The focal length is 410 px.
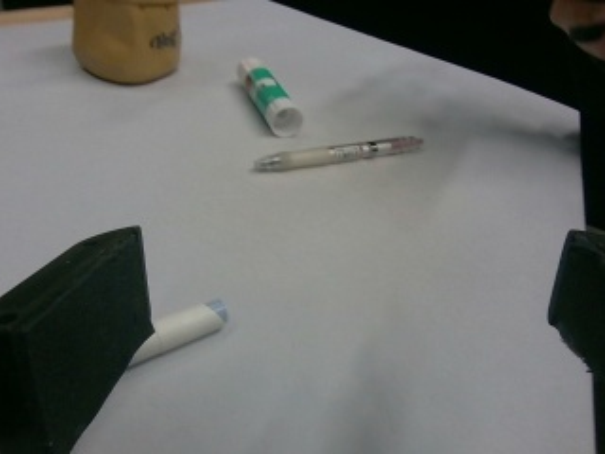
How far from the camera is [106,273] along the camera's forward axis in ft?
0.244

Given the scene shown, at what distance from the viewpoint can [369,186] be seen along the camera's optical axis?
0.277m

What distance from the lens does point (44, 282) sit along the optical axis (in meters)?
0.067

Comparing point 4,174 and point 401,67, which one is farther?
point 401,67

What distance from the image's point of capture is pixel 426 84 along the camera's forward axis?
1.526 ft

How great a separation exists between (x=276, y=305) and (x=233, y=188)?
90 mm

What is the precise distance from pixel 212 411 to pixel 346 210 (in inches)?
5.61

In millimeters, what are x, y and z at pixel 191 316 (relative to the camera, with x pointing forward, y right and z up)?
(158, -42, -34)

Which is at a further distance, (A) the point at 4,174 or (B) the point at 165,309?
(A) the point at 4,174

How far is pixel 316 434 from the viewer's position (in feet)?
0.470

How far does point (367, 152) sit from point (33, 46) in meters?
0.297

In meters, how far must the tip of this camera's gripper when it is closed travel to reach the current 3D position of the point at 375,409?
0.076

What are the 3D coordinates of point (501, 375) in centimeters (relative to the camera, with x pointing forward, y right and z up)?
(17.7, 8.7, -6.5)

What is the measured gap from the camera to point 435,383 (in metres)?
0.168

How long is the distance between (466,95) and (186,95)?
0.311 metres

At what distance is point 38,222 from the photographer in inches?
7.74

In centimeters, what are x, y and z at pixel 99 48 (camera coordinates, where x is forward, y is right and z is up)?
(30.8, -15.2, 13.3)

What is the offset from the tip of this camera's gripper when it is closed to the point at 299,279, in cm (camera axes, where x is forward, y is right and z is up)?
(8.6, -1.3, -1.8)

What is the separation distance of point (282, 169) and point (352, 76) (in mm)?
220

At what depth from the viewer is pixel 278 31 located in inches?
20.40

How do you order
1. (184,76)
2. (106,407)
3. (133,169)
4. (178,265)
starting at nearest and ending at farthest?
(106,407) < (178,265) < (133,169) < (184,76)

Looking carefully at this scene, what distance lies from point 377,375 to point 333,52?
42.8cm

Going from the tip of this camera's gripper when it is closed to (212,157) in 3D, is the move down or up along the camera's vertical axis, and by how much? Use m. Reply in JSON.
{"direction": "up", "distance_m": 0.052}

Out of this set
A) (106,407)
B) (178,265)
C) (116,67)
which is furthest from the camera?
(116,67)

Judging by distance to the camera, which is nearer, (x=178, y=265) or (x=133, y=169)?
(x=178, y=265)

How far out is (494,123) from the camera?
41.0cm

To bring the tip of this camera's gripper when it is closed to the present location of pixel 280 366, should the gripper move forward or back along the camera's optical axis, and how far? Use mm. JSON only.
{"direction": "forward", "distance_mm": 48}
